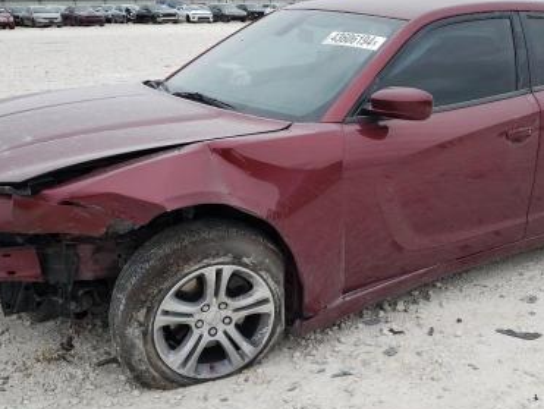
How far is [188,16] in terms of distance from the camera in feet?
143

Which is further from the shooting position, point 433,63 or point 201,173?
point 433,63

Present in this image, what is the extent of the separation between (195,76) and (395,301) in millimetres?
1597

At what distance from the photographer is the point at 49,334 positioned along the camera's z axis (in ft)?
11.4

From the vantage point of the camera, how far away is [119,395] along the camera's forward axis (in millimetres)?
3036

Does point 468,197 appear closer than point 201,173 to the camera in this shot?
No

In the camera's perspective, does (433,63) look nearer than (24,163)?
No

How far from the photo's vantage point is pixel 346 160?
3.15m

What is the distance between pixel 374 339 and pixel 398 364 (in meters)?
0.25

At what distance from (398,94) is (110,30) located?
3410 cm

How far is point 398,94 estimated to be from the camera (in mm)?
3089

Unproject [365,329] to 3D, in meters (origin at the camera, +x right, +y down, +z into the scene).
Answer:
(0.46, 0.60, 3.56)

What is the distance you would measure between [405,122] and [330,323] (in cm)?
98

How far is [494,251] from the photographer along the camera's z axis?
152 inches

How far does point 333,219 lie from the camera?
3178mm

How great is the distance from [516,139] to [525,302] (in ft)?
2.85

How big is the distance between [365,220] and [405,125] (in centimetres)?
47

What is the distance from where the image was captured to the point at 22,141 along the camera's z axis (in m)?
3.02

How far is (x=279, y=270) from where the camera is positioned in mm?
3107

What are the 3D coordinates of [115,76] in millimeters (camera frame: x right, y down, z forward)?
(-2738, -2235, 13078)

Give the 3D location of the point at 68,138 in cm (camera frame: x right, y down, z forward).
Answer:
(-81, -26, 299)
